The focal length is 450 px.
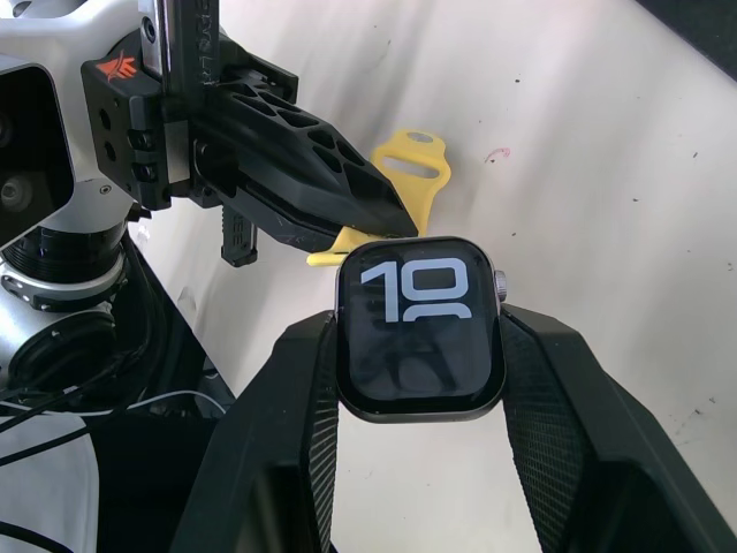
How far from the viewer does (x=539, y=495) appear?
75mm

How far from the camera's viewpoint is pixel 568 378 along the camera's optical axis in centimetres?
6.6

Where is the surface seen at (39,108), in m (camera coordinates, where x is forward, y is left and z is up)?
(0.111, 0.084, 0.042)

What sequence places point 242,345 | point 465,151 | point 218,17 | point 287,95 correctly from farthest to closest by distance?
point 242,345 > point 465,151 > point 287,95 > point 218,17

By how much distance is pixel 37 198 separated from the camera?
12.0 cm

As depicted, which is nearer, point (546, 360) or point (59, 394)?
point (546, 360)

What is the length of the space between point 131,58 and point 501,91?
0.444ft

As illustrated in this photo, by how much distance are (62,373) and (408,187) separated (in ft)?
0.871

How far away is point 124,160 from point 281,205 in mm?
49

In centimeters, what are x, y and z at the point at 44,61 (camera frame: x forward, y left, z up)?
(12.2, 9.0, 5.9)

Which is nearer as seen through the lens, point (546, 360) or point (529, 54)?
point (546, 360)

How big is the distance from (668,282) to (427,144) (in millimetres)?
88

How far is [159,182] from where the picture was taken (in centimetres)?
13.1

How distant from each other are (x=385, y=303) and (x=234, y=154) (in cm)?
6.3

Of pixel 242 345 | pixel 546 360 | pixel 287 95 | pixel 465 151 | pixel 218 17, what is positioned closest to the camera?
pixel 546 360

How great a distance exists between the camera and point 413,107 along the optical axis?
8.63 inches

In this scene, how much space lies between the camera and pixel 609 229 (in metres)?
0.145

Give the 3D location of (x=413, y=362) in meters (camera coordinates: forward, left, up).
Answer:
(0.091, -0.009, -0.018)

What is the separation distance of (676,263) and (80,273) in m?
0.276

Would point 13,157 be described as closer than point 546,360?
No

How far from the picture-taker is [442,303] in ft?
0.308

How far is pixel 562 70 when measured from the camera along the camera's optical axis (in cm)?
16.5

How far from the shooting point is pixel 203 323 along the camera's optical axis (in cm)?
35.7
